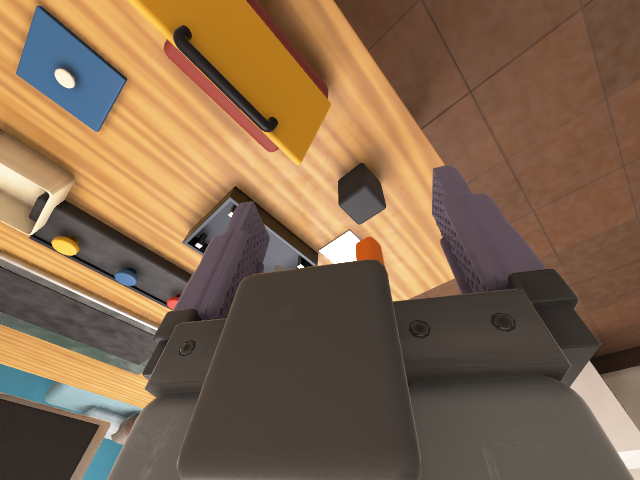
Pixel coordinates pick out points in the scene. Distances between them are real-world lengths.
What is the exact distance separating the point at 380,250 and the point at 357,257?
0.031 metres

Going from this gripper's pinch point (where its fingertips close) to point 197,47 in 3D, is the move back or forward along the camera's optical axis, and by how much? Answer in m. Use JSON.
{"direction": "forward", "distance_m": 0.075}

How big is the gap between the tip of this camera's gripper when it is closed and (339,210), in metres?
0.378

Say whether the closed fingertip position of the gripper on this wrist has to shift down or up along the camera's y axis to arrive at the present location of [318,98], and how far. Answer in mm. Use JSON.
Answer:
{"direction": "up", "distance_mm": 148}

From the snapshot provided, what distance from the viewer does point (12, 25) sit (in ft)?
1.196

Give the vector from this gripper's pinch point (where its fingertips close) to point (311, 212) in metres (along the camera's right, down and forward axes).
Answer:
(-0.029, -0.034, 0.381)

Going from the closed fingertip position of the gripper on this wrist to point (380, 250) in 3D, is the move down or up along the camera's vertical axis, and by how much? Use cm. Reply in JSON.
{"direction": "down", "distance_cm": 3.1}

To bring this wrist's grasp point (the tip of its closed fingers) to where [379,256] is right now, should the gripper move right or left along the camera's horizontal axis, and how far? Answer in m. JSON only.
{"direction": "right", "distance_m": 0.058}

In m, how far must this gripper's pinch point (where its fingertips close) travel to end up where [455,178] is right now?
0.058

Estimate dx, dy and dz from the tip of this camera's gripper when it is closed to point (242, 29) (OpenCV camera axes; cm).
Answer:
(-8.8, -18.6, 11.7)

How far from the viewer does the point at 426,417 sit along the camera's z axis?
0.051 meters

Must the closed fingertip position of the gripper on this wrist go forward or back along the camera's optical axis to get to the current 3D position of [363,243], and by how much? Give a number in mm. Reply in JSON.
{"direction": "forward", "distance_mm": 190}

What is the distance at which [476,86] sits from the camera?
1.041 meters

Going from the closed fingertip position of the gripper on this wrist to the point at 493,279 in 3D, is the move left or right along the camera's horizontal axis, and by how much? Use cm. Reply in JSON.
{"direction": "right", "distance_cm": 3.9}

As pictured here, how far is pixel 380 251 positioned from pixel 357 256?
0.096 ft

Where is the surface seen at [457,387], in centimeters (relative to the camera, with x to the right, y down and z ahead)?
(2.7, 2.9, 5.4)

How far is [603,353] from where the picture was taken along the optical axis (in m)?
2.198

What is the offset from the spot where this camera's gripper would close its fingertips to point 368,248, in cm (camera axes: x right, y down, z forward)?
(4.5, 2.9, 17.8)

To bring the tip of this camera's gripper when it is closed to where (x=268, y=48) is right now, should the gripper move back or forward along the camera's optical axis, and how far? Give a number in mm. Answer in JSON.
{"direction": "forward", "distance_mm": 136}

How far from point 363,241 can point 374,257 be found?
0.034 meters
